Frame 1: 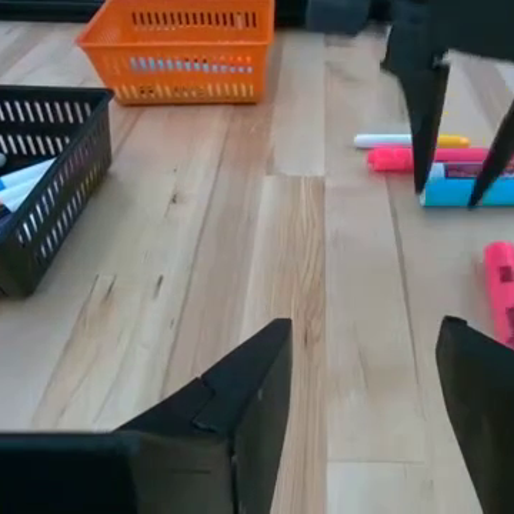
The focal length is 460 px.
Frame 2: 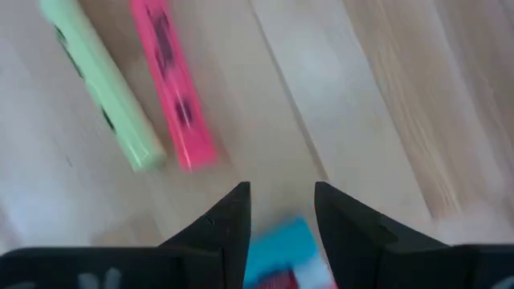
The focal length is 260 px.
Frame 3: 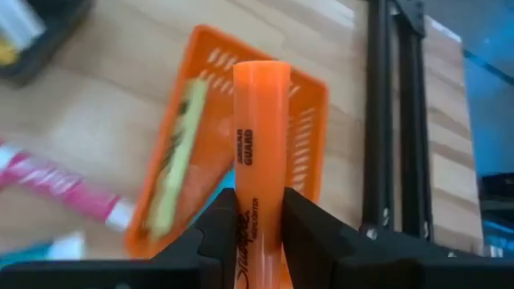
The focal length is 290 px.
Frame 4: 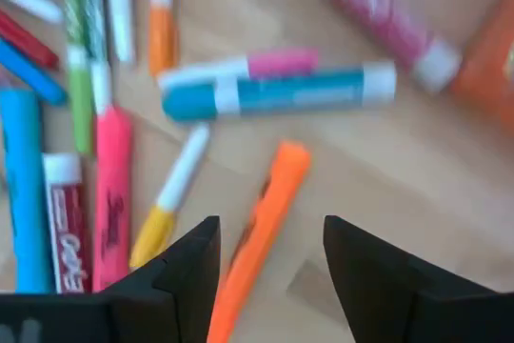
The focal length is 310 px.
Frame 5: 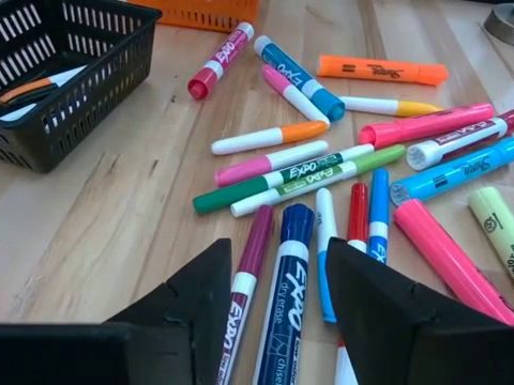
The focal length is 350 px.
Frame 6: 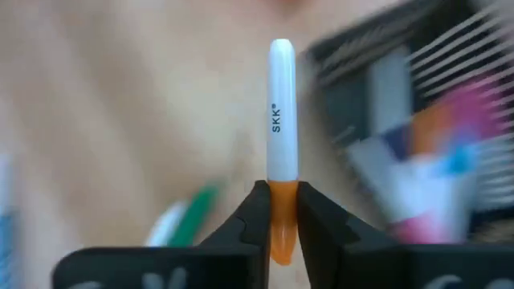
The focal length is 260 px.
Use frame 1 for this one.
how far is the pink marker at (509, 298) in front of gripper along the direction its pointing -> 4.7 in.
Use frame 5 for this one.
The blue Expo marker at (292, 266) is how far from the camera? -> 6.8 in.
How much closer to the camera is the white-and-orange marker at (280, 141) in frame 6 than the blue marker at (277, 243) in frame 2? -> 1.4 in.
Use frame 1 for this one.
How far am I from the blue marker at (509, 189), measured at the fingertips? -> 9.0 in.
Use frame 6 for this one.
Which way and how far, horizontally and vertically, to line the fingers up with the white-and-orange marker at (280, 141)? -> Left 0.1 in / up 0.9 in.
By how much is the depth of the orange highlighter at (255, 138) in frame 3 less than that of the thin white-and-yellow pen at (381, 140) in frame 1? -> 10.6 in.
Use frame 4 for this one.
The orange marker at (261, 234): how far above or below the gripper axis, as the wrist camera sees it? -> Down 1.2 in.
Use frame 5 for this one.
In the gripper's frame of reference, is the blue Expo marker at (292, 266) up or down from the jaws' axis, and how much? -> Down 1.4 in.
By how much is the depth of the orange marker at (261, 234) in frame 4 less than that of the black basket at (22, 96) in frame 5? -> 3.3 in.
